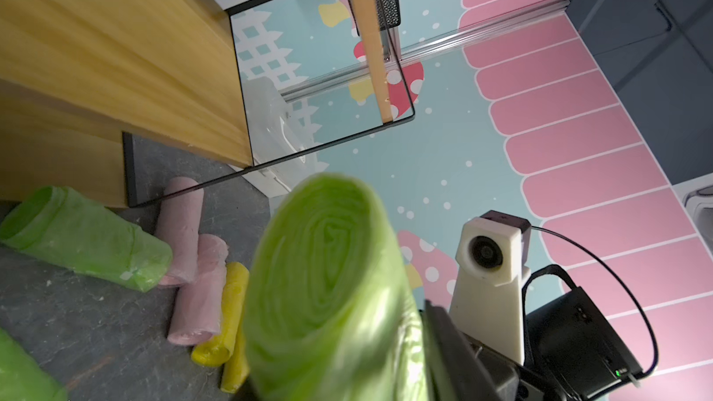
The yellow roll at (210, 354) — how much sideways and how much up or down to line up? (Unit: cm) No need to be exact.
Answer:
21 cm to the left; 31 cm down
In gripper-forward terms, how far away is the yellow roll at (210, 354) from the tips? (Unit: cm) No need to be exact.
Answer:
about 18 cm
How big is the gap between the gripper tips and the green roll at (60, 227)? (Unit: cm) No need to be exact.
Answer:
about 30 cm
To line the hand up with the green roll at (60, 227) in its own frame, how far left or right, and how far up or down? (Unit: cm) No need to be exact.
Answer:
26 cm to the left; 7 cm down
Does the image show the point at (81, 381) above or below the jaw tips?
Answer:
below
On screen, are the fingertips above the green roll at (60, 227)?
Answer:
no
